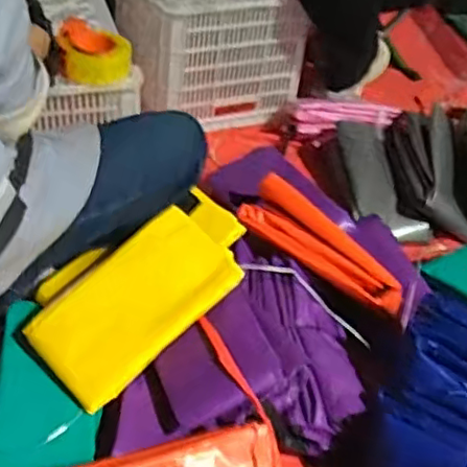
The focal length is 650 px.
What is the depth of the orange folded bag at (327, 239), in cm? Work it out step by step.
Edges: (258, 193), (400, 310)
Actual size ≈ 30.5 cm
Size in the image = √((400 − 258)² + (310 − 193)²) = 184 px
Distance = focal length × actual size / size in the image = 650 × 30.5 / 184 = 107.7 cm
